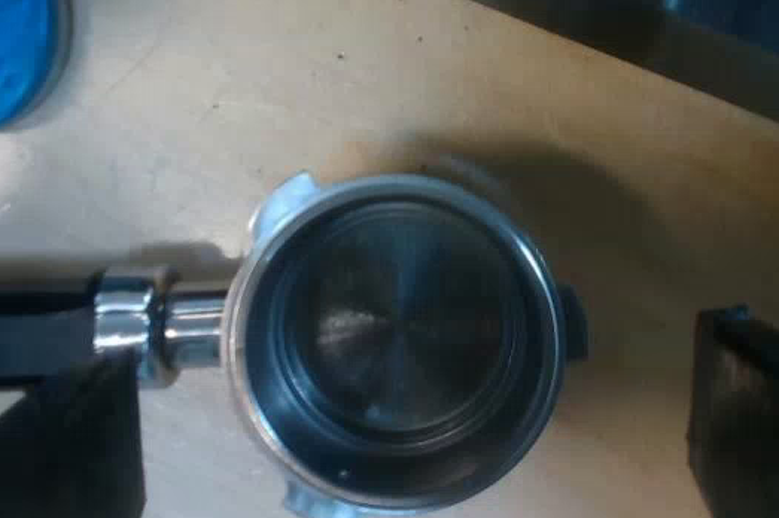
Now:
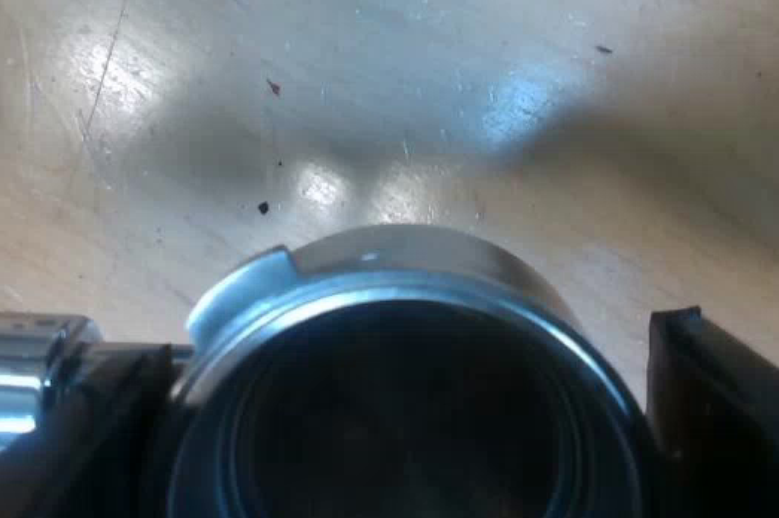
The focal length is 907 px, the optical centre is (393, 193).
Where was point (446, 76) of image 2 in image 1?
hidden
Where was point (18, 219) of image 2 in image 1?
out of view
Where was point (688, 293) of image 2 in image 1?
out of view
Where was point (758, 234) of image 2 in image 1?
out of view
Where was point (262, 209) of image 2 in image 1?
out of view
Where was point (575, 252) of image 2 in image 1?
out of view
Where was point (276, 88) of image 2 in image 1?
hidden
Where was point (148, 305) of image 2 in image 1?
out of view
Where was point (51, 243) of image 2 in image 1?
out of view
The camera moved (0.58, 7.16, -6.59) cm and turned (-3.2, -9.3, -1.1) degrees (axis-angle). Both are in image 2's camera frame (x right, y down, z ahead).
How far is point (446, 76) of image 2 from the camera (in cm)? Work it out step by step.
Same point in image 1: hidden, so can't triangulate
Depth ≈ 27.0 cm
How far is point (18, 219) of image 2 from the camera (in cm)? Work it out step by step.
Same point in image 1: out of view, so can't triangulate
Depth ≈ 31.7 cm
